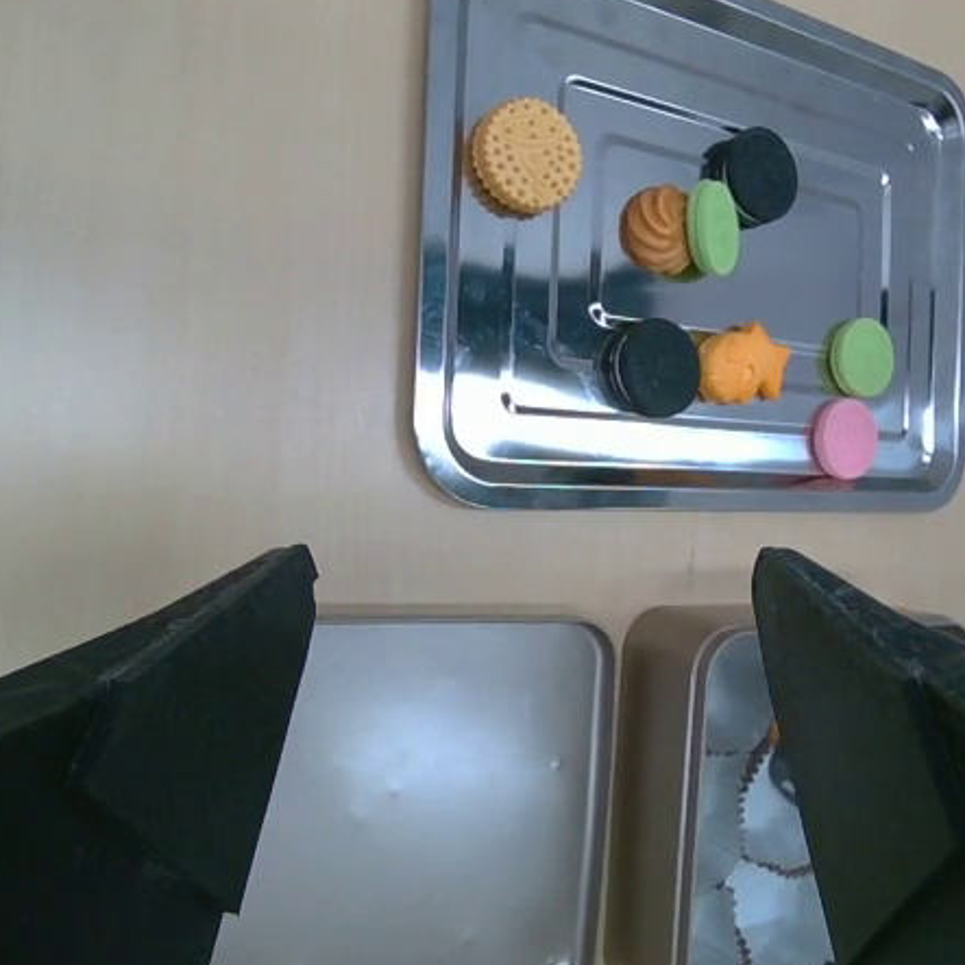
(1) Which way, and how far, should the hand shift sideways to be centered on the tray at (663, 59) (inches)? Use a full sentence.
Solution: Measured sideways from the fingers, the position of the tray at (663, 59) is 2.1 inches to the right.
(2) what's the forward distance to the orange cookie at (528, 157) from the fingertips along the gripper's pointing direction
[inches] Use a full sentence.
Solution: Along the tool axis, the orange cookie at (528, 157) sits beyond the tool tip by 9.7 inches.
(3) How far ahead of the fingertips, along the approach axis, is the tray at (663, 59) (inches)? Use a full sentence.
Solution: The approach depth from the fingertips to the tray at (663, 59) is about 12.9 inches.
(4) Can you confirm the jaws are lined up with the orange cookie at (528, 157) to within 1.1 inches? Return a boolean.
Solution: False
